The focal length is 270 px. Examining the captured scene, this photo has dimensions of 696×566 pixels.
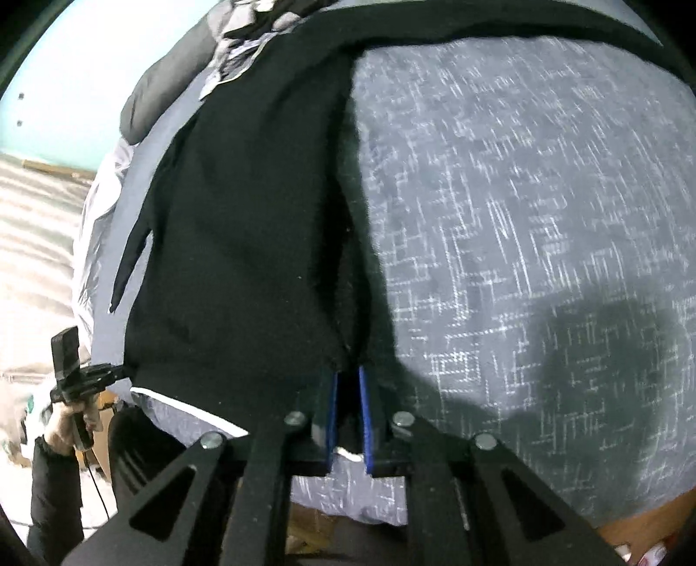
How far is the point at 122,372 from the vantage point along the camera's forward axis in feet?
1.035

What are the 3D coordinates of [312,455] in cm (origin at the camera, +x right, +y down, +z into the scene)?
(-1.0, 4.6, 6.9)

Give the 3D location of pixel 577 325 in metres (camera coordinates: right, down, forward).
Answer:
(0.104, 0.012, 0.088)

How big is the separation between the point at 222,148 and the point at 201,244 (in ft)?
0.461

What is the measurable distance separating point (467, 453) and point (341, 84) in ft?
0.987

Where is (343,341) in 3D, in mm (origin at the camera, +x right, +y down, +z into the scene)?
(-2, 22, 142)

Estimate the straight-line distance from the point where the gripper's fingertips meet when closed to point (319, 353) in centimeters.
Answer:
2.7

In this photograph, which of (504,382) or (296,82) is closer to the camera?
(504,382)

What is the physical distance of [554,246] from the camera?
10.0 centimetres

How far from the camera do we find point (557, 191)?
102 mm

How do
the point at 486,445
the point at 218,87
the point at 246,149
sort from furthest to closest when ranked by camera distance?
the point at 218,87 → the point at 246,149 → the point at 486,445

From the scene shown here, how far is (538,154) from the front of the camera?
0.108 metres

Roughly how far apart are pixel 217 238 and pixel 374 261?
0.175 m

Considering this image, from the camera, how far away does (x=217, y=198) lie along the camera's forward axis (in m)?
0.262

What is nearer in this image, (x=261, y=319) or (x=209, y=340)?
(x=261, y=319)

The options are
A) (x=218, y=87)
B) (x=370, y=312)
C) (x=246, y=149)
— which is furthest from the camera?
(x=218, y=87)

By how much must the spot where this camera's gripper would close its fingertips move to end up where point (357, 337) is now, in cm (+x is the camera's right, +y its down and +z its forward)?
(0.4, -1.6, 1.3)

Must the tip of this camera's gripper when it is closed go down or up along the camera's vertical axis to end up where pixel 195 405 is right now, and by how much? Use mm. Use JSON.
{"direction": "down", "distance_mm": 44}

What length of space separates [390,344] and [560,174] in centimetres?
13.8

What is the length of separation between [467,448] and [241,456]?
0.068 m

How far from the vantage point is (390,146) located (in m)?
0.167

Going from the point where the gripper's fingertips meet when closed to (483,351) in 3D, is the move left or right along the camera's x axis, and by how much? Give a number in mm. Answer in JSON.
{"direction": "right", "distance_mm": 62}

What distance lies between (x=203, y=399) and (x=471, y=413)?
17.9 centimetres

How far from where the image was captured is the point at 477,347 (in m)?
0.113

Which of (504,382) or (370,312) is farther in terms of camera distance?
(370,312)

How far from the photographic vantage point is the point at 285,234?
0.602 ft

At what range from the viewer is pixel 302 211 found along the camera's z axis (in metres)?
0.178
